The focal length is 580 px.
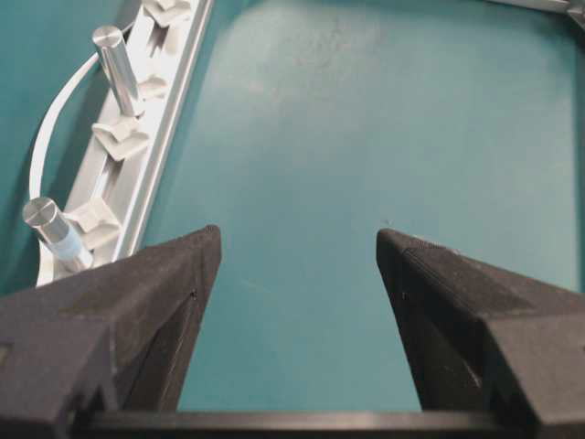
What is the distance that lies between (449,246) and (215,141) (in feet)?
0.43

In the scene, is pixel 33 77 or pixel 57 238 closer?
pixel 57 238

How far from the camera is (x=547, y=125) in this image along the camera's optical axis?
1.058ft

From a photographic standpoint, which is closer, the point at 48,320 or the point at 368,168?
the point at 48,320

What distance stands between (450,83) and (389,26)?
0.05 metres

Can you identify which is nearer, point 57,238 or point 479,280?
point 479,280

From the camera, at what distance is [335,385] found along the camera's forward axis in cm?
26.1

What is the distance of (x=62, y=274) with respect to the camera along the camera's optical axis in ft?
0.79

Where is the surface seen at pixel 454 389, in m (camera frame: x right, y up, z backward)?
(0.033, -0.034, -0.113)

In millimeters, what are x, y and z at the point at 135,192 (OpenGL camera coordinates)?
(-66, 11, -262)

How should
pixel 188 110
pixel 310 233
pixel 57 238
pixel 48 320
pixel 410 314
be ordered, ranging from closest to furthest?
1. pixel 48 320
2. pixel 410 314
3. pixel 57 238
4. pixel 310 233
5. pixel 188 110

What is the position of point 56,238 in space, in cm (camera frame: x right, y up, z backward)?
(-8.3, -0.8, -21.2)

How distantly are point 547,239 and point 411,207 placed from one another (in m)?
0.07

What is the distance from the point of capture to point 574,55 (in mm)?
343

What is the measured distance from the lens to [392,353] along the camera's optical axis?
26.8cm

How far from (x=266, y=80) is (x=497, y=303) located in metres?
0.25

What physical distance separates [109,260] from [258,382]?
85 millimetres

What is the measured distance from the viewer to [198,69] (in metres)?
0.33

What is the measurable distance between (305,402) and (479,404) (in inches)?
6.84

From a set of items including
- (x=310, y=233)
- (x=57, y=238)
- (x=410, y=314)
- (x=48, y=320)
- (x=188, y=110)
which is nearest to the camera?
(x=48, y=320)

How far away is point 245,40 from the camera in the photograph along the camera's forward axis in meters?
0.34

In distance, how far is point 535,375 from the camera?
0.07 metres

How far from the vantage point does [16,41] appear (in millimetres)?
328
